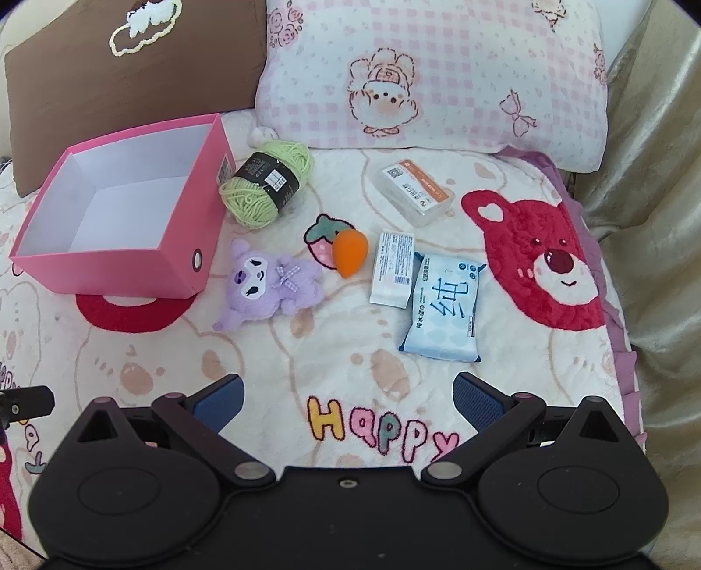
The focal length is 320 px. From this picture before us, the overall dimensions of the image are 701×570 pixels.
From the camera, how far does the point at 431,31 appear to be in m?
0.340

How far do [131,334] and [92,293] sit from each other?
0.321 feet

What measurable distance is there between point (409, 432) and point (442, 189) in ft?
0.958

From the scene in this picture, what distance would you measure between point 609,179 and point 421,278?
66.8cm

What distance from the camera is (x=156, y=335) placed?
330mm

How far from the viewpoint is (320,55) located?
14.46 inches

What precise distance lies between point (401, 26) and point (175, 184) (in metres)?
0.411

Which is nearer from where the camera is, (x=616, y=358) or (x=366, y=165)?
(x=616, y=358)

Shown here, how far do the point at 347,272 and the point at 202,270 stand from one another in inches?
6.51

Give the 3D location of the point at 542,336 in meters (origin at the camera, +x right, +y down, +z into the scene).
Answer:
(0.227, 0.038, 0.330)

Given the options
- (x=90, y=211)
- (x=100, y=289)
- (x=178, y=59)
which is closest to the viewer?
(x=100, y=289)

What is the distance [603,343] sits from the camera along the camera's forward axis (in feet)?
1.046

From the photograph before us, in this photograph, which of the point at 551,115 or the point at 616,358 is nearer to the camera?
the point at 616,358

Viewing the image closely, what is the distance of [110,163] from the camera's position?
14.77 inches

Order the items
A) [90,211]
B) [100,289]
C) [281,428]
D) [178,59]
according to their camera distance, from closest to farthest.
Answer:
[281,428], [100,289], [178,59], [90,211]

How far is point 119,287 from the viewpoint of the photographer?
1.058ft

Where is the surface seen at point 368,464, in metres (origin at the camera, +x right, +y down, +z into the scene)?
(0.020, 0.151, 0.280)

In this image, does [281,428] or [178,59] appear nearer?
[281,428]

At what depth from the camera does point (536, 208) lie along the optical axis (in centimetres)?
40.5

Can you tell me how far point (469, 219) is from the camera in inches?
15.57

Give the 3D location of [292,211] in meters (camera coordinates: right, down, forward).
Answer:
(-0.069, -0.118, 0.404)

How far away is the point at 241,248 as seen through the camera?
34.1 centimetres

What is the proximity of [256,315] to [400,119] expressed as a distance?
34.1 centimetres
